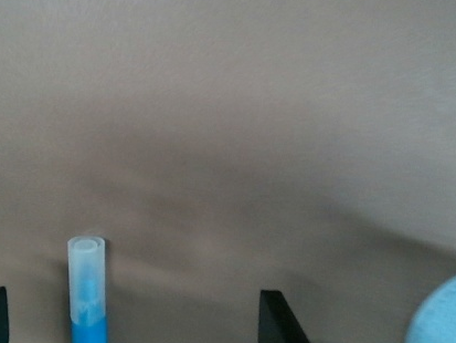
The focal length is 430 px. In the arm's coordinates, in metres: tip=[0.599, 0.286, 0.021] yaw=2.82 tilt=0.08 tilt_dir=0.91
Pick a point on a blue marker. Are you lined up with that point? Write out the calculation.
Blue marker: pixel (86, 250)
Spot straight below the gripper: (142, 269)
Offset right in the image ≈ -0.023 m
Offset up in the image ≈ 0.011 m
Image right, in the arm's axes = (cos(yaw), sin(yaw)) = (cos(2.82), sin(2.82)) = (-0.949, 0.316)
Image up, in the arm's axes = (-sin(yaw), cos(yaw)) = (-0.316, -0.949)
Move = offset right * image right + offset up * image up = -0.023 * (-0.949, 0.316) + 0.011 * (-0.316, -0.949) = (0.018, -0.018) m
Target = tip + move = (0.599, 0.286) + (0.018, -0.018) = (0.617, 0.268) m
Length of the move = sqrt(0.018^2 + (-0.018)^2) = 0.025 m
Lined up (within 0.02 m)? 0.025 >= 0.02, so no
